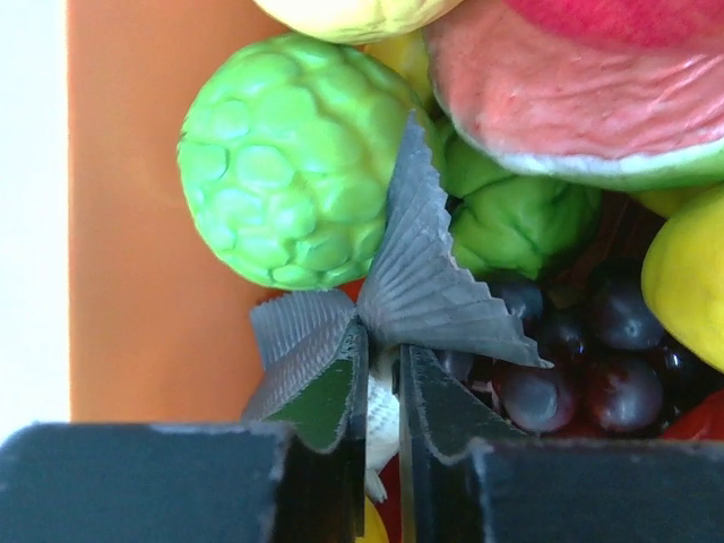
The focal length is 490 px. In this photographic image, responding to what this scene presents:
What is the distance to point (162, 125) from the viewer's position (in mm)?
141

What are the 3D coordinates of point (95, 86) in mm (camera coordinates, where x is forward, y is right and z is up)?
(128, -68, 47)

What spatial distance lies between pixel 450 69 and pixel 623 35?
0.153 ft

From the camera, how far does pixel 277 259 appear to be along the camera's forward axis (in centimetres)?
12.7

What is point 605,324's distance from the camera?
12.4 centimetres

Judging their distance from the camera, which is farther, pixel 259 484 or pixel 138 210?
pixel 138 210

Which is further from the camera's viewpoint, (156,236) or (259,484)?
(156,236)

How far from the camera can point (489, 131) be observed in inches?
4.56

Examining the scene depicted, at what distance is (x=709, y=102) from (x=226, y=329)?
0.543 ft

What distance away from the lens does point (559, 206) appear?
0.139 meters

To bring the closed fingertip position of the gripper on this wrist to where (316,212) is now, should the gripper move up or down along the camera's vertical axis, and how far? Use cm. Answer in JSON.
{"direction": "up", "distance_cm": 3.3}

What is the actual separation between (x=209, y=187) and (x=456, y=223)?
73mm

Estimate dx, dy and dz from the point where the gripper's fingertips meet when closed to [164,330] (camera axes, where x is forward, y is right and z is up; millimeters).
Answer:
(23, -76, -2)

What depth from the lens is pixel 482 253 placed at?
0.487 feet

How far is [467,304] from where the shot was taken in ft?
0.350

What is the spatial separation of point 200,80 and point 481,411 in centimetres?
11.8

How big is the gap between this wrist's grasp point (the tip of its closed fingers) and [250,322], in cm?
6.9

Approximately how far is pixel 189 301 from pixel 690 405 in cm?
15.6

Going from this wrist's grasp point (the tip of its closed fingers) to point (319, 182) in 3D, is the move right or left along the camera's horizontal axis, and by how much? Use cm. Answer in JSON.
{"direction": "left", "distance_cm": 1.8}

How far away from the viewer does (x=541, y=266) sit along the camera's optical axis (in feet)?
0.477

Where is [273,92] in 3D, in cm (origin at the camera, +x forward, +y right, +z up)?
(11.7, -2.1, 4.2)

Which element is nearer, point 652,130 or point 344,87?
point 652,130

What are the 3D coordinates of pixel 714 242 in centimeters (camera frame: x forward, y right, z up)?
(8.0, 6.1, 0.5)

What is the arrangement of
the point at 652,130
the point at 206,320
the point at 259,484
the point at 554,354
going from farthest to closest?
the point at 206,320, the point at 554,354, the point at 652,130, the point at 259,484

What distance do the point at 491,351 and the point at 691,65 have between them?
0.214 feet

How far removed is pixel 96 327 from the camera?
15.5cm

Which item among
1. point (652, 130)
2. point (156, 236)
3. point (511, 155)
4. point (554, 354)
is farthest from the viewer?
point (156, 236)
